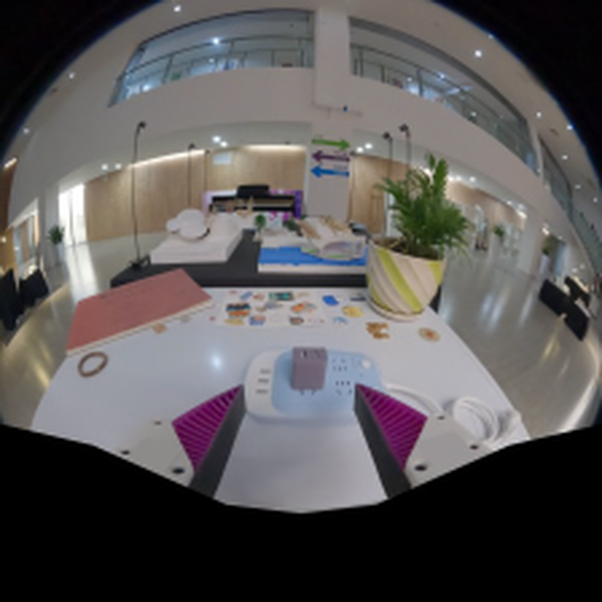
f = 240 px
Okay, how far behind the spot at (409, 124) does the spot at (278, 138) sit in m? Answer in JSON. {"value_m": 0.96}
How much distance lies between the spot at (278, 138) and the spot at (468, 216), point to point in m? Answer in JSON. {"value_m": 5.41}
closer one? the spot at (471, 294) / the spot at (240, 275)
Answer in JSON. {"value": "spot at (240, 275)"}
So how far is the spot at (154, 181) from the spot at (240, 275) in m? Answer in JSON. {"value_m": 5.82}
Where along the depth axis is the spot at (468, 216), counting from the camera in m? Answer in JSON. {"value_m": 5.05}
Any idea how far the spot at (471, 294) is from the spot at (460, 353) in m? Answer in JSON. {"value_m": 3.28}
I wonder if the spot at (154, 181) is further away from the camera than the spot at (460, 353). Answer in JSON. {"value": true}
